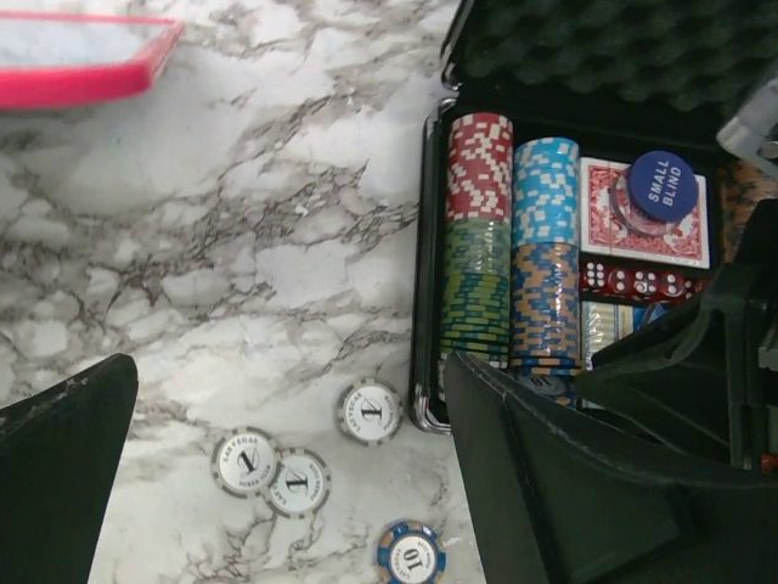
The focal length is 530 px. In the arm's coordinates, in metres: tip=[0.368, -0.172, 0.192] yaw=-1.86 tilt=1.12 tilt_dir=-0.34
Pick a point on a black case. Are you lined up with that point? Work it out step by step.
Black case: pixel (623, 76)
Spot straight below the gripper: (270, 399)
Offset right in the picture: about 0.211 m
Offset up in the picture: about 0.193 m
Picture right, in the arm's axes = (cos(yaw), sin(yaw)) = (cos(-1.86), sin(-1.86)) = (-0.285, -0.958)
Picture up, in the arm's axes = (-sin(yaw), cos(yaw)) = (0.958, -0.285)
Move = offset right * picture right + offset up * picture up = 0.211 * (-0.285, -0.958) + 0.193 * (0.958, -0.285) = (0.125, -0.257) m
Goal = tip + move = (0.368, -0.172) + (0.125, -0.257) = (0.493, -0.429) m
Distance to move = sqrt(0.125^2 + (-0.257)^2) = 0.286 m
Lined up (within 0.02 m)? 0.286 >= 0.02, so no
